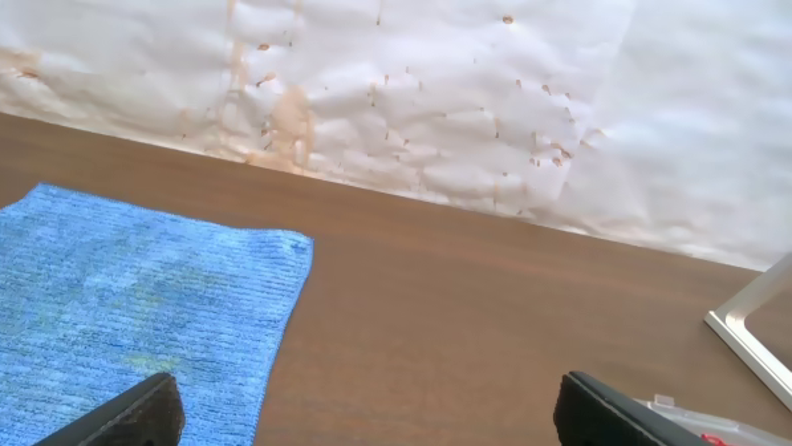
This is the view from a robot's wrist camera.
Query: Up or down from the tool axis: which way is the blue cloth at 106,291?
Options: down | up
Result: down
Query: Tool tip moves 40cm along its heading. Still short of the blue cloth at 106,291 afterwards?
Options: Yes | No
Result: No
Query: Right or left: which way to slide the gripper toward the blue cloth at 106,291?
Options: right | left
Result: left
